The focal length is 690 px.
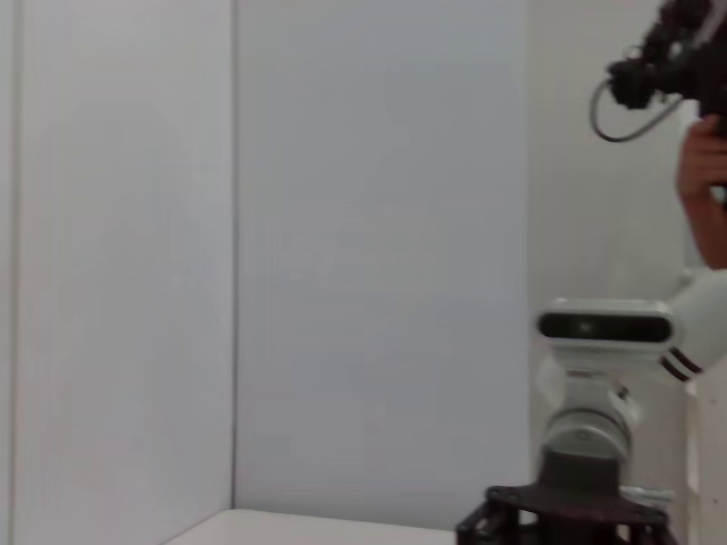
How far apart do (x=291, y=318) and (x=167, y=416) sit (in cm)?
19.8

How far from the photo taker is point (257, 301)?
0.866m

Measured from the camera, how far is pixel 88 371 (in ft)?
2.010

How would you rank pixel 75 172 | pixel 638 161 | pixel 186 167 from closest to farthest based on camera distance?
1. pixel 75 172
2. pixel 186 167
3. pixel 638 161

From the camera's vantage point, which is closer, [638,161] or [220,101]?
[220,101]

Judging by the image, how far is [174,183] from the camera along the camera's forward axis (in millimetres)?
728

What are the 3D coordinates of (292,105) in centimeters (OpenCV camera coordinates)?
(-7.9, -21.3, 86.2)

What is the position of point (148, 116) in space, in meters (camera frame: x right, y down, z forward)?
(-0.203, -0.156, 0.682)

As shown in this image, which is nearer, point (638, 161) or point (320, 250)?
point (320, 250)

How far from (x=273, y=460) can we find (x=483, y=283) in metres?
0.337

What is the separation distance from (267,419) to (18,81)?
1.605ft

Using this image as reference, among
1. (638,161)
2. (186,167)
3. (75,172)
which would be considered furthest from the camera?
(638,161)

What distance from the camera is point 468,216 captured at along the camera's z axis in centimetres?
82.3

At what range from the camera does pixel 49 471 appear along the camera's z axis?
0.573 metres

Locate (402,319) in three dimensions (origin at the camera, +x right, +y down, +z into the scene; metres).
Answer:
(0.056, 0.053, 0.832)

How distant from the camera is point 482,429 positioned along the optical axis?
0.812 metres

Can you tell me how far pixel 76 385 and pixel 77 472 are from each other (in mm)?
77

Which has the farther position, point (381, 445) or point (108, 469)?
point (381, 445)

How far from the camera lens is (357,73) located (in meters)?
0.846

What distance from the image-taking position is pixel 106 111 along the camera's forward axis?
62.2cm

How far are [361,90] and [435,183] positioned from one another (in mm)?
146

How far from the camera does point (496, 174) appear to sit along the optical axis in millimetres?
819

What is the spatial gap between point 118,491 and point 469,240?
465 millimetres
